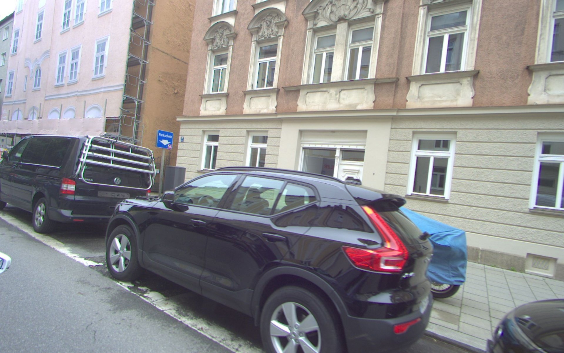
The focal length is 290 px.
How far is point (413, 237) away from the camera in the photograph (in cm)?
236

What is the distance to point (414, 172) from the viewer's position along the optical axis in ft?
27.7

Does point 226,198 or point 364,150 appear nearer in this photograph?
point 226,198

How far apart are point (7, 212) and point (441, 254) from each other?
962 centimetres

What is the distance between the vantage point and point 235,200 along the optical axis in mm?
2971

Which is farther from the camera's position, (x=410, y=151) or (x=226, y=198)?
(x=410, y=151)

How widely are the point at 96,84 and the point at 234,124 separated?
9734 mm

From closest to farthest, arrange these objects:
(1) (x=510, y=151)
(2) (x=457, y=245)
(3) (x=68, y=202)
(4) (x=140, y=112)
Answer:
1. (2) (x=457, y=245)
2. (3) (x=68, y=202)
3. (1) (x=510, y=151)
4. (4) (x=140, y=112)

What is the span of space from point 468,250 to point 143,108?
1627 cm

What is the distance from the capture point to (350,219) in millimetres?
2273

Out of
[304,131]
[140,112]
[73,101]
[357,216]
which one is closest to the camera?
[357,216]

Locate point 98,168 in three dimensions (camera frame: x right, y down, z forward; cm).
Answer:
(-362, -29, 568)

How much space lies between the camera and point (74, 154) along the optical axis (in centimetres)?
538

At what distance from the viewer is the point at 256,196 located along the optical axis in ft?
10.7

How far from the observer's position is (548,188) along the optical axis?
10812mm

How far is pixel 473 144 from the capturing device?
24.6 feet

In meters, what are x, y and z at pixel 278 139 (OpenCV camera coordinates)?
(-0.17, -1.61, 10.82)

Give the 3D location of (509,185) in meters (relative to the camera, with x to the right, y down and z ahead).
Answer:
(5.51, 0.02, 7.05)

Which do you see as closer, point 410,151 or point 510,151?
point 510,151

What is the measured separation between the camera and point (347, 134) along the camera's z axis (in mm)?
9584

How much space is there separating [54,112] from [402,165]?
21.6m

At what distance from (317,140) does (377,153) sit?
2198mm

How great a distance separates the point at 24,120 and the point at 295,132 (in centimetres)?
2058
